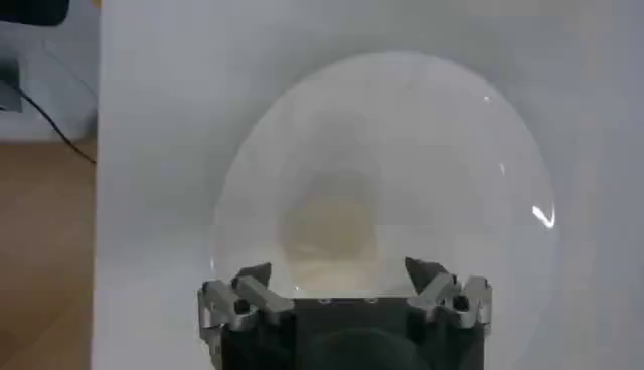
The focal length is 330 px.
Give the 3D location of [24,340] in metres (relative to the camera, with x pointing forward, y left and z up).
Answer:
(0.825, 0.760, -0.382)

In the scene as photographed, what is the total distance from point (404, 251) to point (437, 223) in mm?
41

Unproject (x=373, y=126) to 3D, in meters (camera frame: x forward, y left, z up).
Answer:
(0.275, -0.041, 0.053)

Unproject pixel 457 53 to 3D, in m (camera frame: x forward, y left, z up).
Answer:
(0.303, -0.124, 0.126)

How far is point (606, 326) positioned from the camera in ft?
1.187

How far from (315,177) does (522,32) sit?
25.5 cm

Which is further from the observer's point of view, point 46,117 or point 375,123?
point 46,117

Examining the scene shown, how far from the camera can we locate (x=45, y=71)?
0.648m

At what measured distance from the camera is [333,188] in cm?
27.1

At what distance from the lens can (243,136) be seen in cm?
25.7

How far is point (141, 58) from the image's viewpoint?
23.7cm

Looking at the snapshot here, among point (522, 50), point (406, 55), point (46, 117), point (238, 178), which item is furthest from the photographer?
point (46, 117)

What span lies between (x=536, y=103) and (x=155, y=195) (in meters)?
0.362

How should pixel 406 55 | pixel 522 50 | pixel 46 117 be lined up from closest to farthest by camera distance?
pixel 406 55 → pixel 522 50 → pixel 46 117

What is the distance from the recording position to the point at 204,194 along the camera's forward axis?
0.251 metres

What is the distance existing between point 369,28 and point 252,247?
20.8cm

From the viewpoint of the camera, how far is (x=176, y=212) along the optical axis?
0.808 ft

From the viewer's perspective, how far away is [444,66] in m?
0.275

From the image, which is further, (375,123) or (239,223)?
(375,123)

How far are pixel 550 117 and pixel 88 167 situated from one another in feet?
3.234

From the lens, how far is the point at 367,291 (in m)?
0.284

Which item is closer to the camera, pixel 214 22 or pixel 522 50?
pixel 214 22

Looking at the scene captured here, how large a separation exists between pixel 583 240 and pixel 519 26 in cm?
23.4
